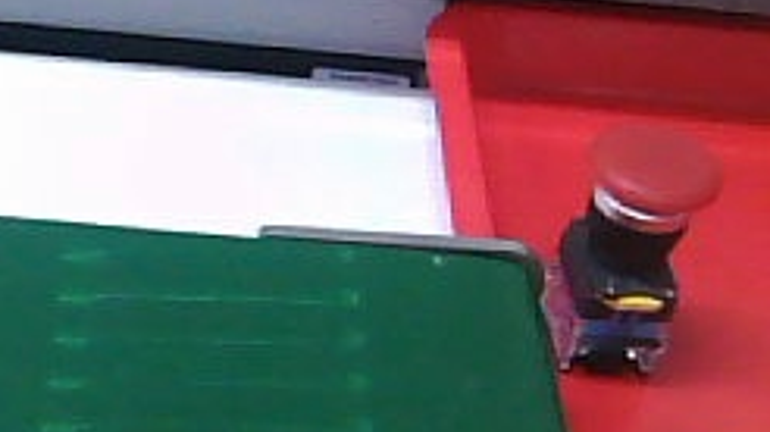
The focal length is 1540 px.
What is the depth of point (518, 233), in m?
0.54
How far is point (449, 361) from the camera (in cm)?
39.3
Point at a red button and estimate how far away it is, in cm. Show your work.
Pixel: (655, 167)
Opposite edges: (596, 169), (721, 169)
Apparent size = 721 - 596 = 125 px
Real size ≈ 3.6 cm
Distance = focal length × real size / apparent size = 1540 × 3.6 / 125 = 44.4 cm
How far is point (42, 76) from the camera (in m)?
0.59
